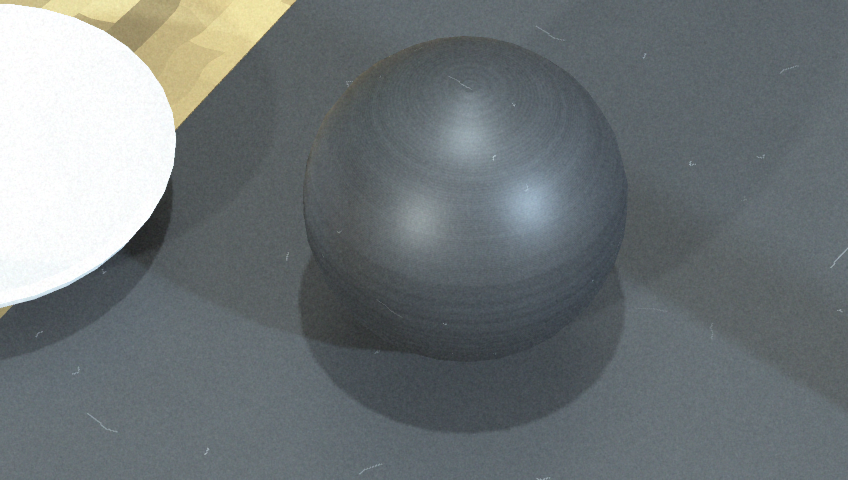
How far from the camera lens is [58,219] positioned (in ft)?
1.814

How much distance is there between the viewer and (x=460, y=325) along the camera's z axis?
49.9 cm

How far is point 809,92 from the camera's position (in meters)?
0.588

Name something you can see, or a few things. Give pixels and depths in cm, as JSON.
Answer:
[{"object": "ball", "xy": [465, 199], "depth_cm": 48.7}]

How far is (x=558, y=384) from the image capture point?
0.531 m

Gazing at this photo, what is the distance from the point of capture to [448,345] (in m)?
0.505

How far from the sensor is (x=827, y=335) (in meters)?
0.541

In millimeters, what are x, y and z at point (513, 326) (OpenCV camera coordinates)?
(18, 17, 501)

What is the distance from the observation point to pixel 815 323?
543 mm

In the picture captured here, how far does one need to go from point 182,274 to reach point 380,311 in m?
0.064

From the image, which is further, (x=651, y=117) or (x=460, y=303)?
(x=651, y=117)

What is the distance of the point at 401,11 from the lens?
0.603 metres

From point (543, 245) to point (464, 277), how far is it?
0.017 metres

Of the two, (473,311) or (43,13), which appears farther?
(43,13)

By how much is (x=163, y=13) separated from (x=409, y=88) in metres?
0.121

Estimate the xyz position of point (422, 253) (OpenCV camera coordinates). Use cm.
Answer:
(0.0, 0.3, 49.0)

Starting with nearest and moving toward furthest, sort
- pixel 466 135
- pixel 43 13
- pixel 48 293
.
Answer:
1. pixel 466 135
2. pixel 48 293
3. pixel 43 13

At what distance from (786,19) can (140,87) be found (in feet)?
0.513
